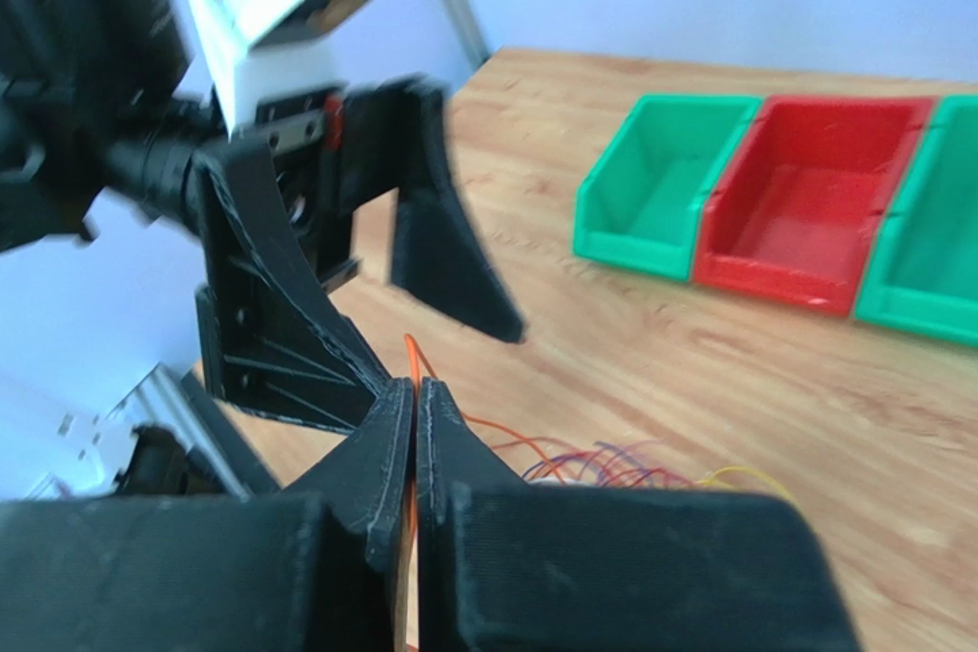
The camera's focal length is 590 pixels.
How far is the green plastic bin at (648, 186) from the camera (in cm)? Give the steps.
Actual size ≈ 18.5 cm
Edge pixels: (621, 265), (690, 95)
Size in the image = √((690 − 621)² + (265 − 95)²) = 183 px
Distance = focal length × actual size / size in the image = 590 × 18.5 / 183 = 59.6 cm
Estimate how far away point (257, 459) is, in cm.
67.5
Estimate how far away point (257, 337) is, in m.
0.212
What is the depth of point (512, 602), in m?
0.031
